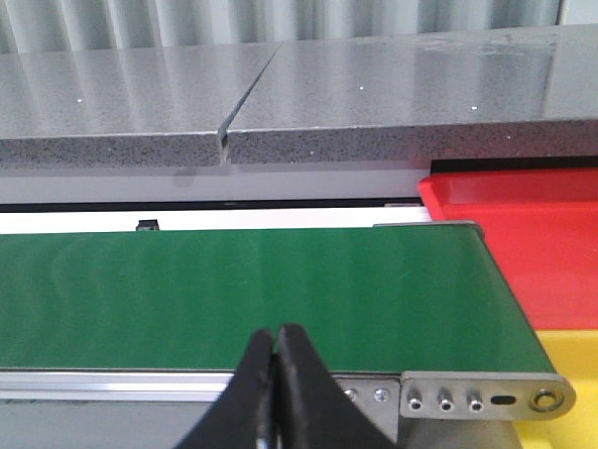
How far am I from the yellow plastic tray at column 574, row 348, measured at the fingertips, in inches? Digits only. 11.0
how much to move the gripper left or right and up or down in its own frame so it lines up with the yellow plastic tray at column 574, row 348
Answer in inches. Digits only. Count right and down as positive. 7.4, 4.4
